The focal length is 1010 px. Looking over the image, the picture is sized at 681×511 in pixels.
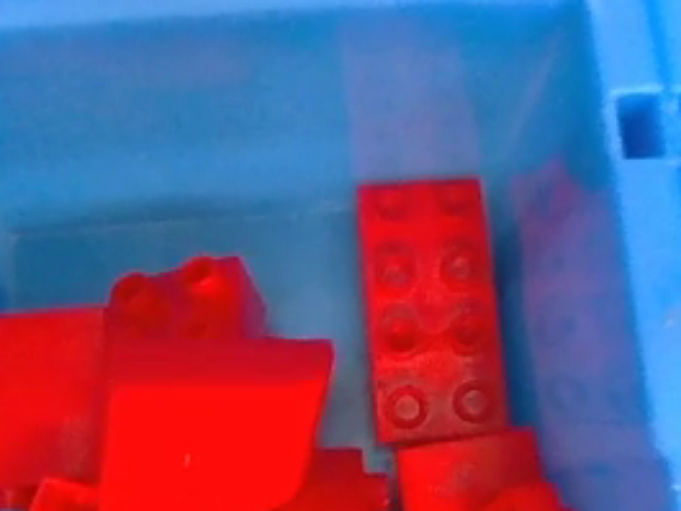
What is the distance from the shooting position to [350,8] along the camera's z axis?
167 millimetres

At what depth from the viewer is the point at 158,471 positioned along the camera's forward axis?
21.1 centimetres

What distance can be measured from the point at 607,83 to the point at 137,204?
0.418ft

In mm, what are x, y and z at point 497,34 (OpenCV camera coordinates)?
(28, -40, 179)

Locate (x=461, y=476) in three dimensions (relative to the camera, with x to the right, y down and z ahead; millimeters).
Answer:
(27, 50, 230)

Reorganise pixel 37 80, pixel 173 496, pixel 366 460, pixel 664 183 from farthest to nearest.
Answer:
pixel 366 460 → pixel 173 496 → pixel 37 80 → pixel 664 183

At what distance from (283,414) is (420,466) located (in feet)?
0.13

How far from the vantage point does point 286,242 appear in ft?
0.87

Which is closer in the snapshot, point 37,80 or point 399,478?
point 37,80

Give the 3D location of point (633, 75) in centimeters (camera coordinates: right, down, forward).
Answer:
(4.8, -3.0, 16.3)

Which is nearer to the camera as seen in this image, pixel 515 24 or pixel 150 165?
pixel 515 24

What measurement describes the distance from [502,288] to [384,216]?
0.113ft

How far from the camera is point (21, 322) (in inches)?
9.14

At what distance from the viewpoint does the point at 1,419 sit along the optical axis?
0.23m

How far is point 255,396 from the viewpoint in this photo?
0.691 feet

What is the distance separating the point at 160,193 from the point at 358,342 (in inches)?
2.46

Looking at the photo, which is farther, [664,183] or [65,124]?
[65,124]

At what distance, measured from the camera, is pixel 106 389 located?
0.21 meters

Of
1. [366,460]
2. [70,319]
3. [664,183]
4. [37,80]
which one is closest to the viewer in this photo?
[664,183]

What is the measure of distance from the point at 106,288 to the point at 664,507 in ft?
0.52

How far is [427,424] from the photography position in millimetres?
235

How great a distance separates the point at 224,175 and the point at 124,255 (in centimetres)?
4.4

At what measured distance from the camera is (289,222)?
0.867ft
